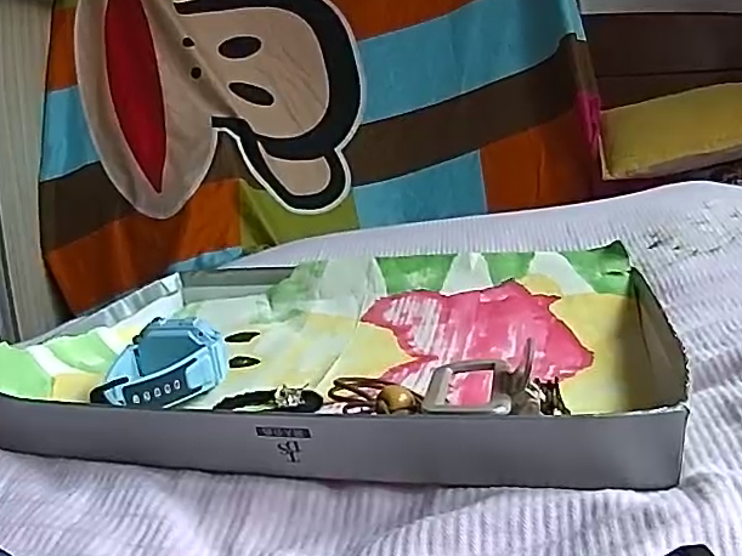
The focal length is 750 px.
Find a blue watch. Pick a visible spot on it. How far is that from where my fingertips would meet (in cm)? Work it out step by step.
Where the fingertips would meet: pixel (335, 544), depth ≈ 12.9 cm
Blue watch: pixel (164, 363), depth ≈ 40.7 cm
Forward = object depth − fingertip depth = 40.7 − 12.9 = 27.8 cm
Right of the fingertips ≈ -9.2 cm
Down from the fingertips ≈ -2.3 cm
Total distance = √(forward² + right² + down²) = √(27.8² + (-9.2)² + (-2.3)²) = 29.4 cm
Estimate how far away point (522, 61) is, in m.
1.529
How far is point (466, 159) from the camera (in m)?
1.583
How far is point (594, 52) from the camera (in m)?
1.637
